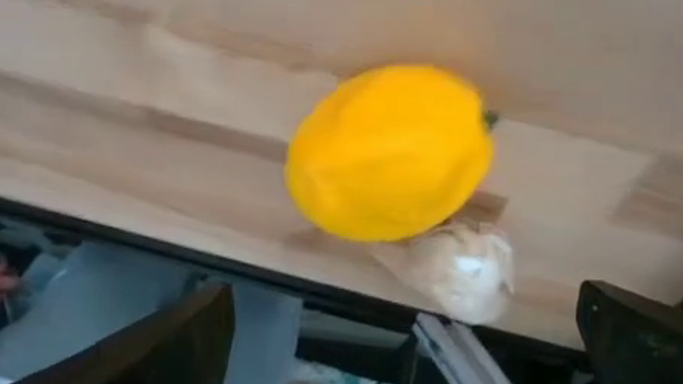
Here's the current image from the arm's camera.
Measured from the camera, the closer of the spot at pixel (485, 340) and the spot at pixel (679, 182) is the spot at pixel (679, 182).
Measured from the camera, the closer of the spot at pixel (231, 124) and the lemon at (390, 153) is the lemon at (390, 153).
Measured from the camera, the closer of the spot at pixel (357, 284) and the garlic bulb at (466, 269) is the garlic bulb at (466, 269).
